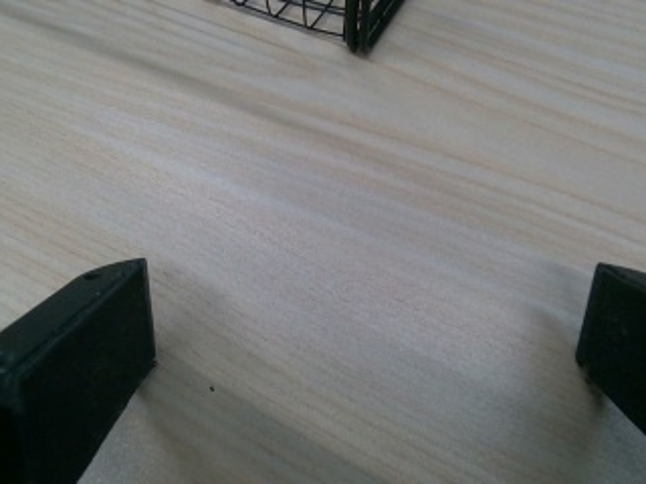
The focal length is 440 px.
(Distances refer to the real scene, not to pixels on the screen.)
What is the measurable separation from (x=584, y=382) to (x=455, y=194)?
72 mm

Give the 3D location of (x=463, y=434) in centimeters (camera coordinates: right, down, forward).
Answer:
(3.9, 5.4, 12.3)

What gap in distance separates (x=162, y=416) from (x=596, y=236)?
0.152m

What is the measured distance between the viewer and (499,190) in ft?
0.527

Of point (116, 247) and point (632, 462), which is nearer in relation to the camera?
point (632, 462)

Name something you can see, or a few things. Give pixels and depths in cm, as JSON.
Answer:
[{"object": "basket", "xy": [362, 21], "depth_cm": 18.1}]

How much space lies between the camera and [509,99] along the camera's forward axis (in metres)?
0.181

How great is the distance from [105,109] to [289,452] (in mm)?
154

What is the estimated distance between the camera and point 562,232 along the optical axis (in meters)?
0.152

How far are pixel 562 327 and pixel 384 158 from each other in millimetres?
84

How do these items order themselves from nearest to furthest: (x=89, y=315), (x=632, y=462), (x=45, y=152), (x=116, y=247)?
1. (x=89, y=315)
2. (x=632, y=462)
3. (x=116, y=247)
4. (x=45, y=152)

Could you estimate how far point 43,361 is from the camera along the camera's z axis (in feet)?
0.199

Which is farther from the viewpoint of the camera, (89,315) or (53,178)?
(53,178)

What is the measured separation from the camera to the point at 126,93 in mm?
188

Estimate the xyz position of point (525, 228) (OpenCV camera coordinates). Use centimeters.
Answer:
(7.1, -0.5, 15.3)

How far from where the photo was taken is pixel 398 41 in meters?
0.199

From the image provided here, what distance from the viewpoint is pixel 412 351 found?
13.4cm

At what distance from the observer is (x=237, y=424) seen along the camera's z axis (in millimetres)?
126
